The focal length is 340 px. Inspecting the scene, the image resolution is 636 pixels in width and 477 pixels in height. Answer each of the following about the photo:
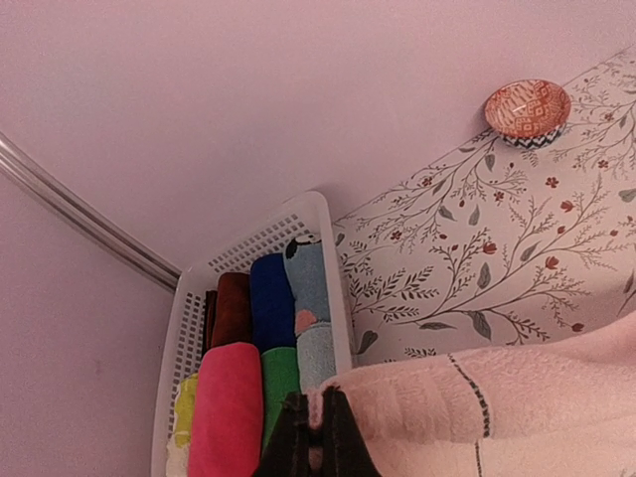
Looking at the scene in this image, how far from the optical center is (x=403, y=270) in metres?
0.40

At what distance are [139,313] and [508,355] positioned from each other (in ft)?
1.62

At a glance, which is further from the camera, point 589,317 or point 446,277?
point 446,277

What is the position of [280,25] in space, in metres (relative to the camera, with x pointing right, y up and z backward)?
(-0.037, 0.226, -0.320)

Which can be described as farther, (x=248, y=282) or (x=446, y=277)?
(x=248, y=282)

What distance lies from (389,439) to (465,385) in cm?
3.5

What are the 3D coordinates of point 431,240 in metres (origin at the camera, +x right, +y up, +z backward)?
(0.142, -0.009, -0.396)

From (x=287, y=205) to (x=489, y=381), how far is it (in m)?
0.35

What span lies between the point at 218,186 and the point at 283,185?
90 mm

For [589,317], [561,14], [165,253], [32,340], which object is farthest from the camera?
[165,253]

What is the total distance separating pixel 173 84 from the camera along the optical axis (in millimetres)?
345

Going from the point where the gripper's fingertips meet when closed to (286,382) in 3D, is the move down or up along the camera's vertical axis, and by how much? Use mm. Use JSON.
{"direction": "down", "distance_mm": 99}

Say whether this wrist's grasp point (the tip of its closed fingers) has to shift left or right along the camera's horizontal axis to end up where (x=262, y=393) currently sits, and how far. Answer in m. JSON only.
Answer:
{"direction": "left", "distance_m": 0.054}

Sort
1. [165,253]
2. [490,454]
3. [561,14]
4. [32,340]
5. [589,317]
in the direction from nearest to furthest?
[490,454] → [589,317] → [32,340] → [561,14] → [165,253]

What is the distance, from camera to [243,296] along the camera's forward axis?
456mm

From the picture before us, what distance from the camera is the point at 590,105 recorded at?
0.34 metres

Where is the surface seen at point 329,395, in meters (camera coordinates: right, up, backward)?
(0.004, -0.045, -0.087)

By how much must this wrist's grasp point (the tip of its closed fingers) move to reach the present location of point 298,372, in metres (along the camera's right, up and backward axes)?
(-0.017, -0.090, -0.235)

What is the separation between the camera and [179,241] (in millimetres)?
503

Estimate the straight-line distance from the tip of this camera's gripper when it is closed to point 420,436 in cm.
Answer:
4.9

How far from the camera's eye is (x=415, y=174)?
0.47 m

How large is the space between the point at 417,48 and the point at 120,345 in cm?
54.9

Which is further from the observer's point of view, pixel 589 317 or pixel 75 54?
pixel 75 54

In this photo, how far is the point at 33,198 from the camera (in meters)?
0.37

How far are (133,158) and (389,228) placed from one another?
35.5 centimetres

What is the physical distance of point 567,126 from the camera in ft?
1.16

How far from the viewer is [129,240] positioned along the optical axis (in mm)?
478
